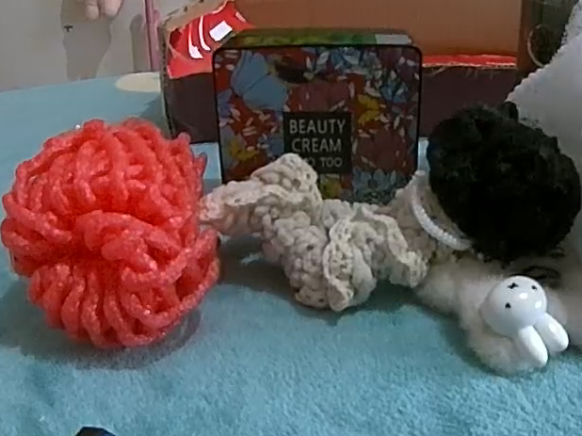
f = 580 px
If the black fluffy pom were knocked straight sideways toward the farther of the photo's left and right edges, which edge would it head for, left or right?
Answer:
Left.
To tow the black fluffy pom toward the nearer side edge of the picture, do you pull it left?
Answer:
No.
